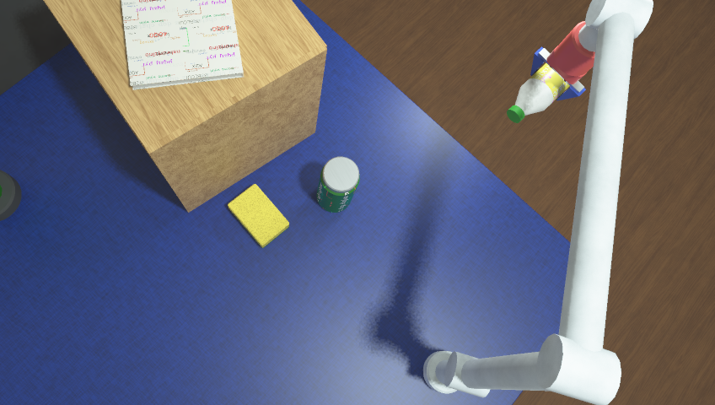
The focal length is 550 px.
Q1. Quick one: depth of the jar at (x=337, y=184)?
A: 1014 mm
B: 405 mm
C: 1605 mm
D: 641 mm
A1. A

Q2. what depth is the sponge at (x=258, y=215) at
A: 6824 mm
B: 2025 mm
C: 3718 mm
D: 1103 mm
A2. D

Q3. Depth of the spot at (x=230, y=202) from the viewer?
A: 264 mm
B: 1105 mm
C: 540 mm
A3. B

